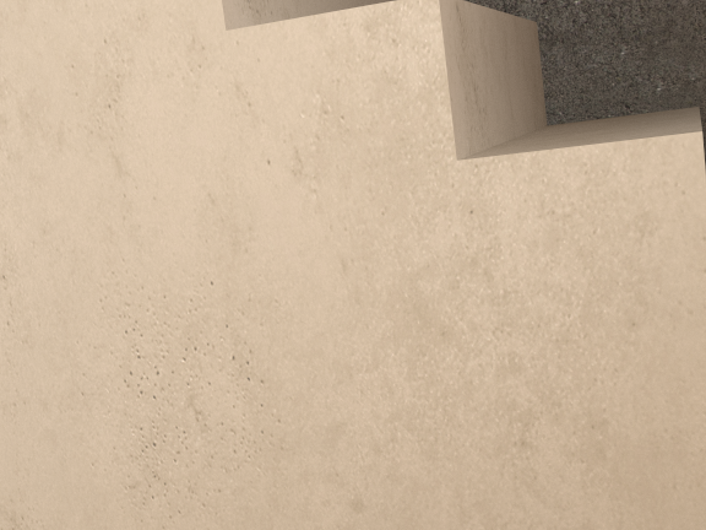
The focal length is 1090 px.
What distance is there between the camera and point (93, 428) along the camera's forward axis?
140 centimetres

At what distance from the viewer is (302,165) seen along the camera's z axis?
126cm

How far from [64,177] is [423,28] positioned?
488 millimetres

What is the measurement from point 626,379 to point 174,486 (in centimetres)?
58

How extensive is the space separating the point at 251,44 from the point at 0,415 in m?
0.61

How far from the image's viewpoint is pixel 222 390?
134cm

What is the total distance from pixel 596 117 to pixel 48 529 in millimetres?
1146

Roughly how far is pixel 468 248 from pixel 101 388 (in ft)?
1.69

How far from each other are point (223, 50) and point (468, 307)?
41 cm

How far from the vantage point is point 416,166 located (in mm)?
1219

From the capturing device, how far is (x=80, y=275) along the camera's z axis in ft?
4.48

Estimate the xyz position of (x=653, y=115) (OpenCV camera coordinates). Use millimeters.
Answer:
(464, -230, 1732)

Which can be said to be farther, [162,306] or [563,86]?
[563,86]

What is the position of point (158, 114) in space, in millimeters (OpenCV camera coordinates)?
(-234, -181, 1299)

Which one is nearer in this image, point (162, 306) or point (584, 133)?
point (162, 306)

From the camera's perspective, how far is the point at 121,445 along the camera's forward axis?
54.7 inches

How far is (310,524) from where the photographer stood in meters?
1.33

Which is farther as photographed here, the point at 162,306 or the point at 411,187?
the point at 162,306

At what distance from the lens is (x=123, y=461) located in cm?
139

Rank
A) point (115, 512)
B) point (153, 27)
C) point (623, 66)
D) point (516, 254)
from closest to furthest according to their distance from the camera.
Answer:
point (516, 254)
point (153, 27)
point (115, 512)
point (623, 66)

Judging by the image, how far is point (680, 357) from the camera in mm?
1173

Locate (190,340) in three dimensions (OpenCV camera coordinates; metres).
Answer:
(-0.20, 0.09, 1.34)

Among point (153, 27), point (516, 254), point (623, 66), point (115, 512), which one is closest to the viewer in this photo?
point (516, 254)
